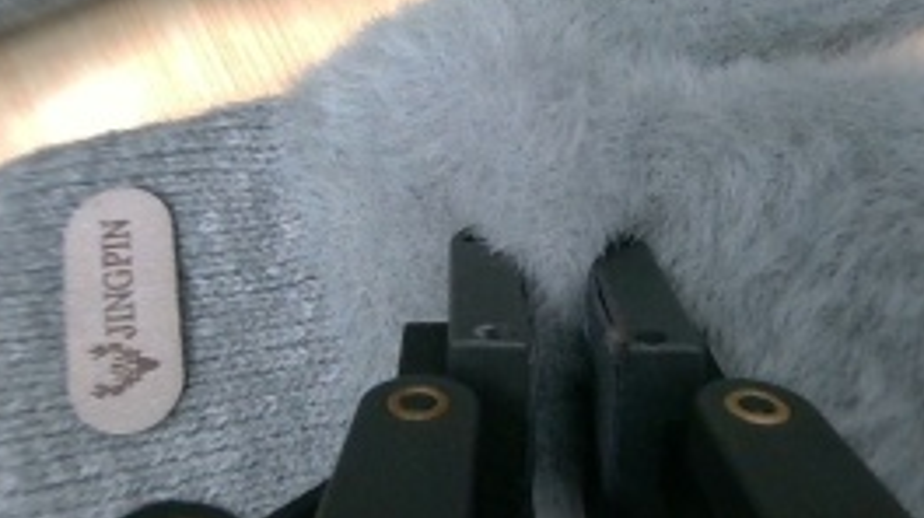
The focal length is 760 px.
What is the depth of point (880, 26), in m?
0.101
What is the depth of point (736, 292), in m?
0.088
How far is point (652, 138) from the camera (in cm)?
9.1
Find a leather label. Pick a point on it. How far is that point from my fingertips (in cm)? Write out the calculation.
Where the fingertips would meet: at (524, 268), depth: about 11.2 cm
Leather label: at (124, 309), depth: about 9.7 cm
Ahead = object depth - fingertip depth = 9.7 - 11.2 = -1.5 cm
Right of the fingertips: about -5.2 cm
Down from the fingertips: about 0.4 cm
Straight-line distance = sqrt(ahead^2 + right^2 + down^2) = sqrt((-1.5)^2 + (-5.2)^2 + 0.4^2) = 5.4 cm
